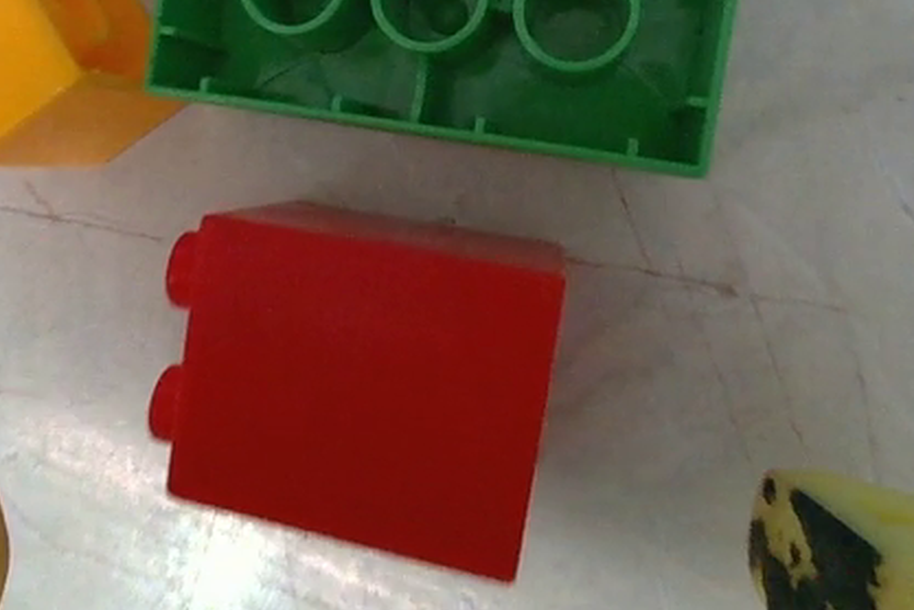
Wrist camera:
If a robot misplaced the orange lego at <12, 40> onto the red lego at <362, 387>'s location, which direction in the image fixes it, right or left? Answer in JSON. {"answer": "left"}
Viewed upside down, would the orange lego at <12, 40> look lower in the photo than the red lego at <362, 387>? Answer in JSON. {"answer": "yes"}
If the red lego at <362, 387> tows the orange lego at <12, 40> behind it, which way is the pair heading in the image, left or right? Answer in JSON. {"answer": "right"}
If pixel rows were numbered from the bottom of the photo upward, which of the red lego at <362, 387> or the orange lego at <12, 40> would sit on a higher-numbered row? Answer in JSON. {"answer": "the orange lego"}
